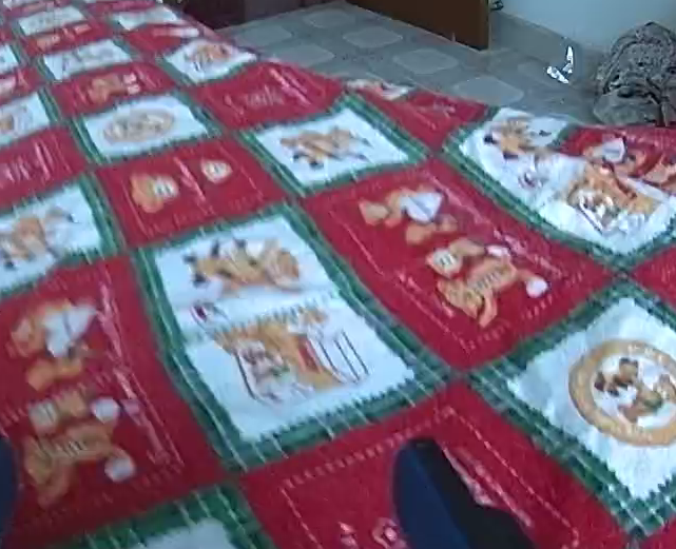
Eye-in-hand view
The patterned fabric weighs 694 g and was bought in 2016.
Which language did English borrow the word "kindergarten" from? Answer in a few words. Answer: German
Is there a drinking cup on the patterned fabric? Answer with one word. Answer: No
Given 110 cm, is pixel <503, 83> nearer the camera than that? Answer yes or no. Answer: No
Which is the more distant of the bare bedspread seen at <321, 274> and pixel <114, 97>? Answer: Pixel <114, 97>
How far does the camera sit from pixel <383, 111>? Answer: 43.5 cm
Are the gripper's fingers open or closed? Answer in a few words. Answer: Open
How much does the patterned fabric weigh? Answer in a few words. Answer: 694 g
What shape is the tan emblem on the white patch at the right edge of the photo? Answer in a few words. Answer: Round, like a ring
